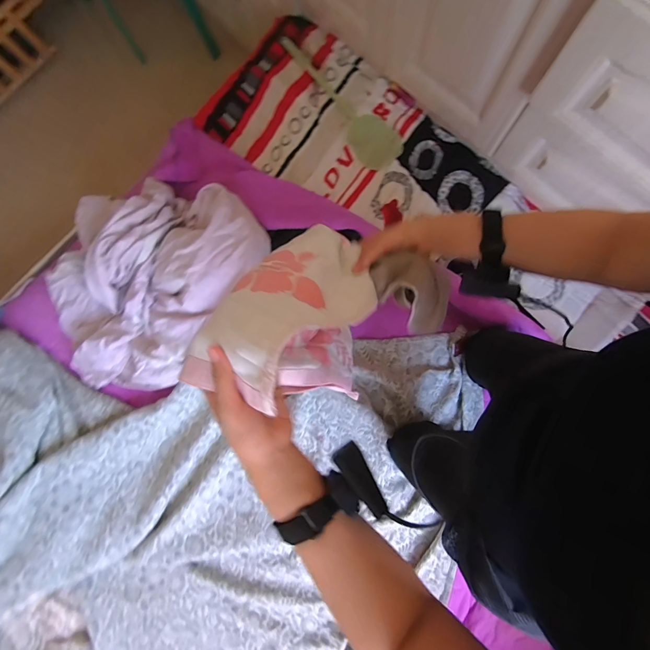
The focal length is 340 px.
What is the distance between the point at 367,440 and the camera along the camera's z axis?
859 millimetres

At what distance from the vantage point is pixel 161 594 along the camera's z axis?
0.86m

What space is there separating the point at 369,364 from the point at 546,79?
25.86 inches

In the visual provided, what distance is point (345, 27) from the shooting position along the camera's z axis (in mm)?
889

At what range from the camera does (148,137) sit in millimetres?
1756

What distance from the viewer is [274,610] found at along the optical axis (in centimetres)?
82.5

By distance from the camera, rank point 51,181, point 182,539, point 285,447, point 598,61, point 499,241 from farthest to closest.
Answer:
point 51,181
point 182,539
point 598,61
point 499,241
point 285,447

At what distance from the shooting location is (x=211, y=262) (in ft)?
2.57

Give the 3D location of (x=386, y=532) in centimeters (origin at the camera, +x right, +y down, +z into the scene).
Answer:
(14.9, 50.4, 83.2)

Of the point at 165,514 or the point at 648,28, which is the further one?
the point at 165,514

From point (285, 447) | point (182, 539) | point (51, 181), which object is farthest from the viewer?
point (51, 181)

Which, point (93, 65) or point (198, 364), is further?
point (93, 65)

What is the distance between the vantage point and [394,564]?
313 millimetres

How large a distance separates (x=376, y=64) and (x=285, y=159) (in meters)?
0.34

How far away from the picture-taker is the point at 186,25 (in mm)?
1286

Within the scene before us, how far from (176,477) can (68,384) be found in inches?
15.25

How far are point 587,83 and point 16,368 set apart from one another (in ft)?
4.39

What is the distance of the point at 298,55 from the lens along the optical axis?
3.156 feet

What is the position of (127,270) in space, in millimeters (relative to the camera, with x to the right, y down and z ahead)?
(-478, -132, 829)

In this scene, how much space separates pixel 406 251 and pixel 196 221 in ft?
1.93

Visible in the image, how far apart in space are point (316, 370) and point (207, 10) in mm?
1476

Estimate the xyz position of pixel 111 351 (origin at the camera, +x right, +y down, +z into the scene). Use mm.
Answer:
(-538, 68, 862)
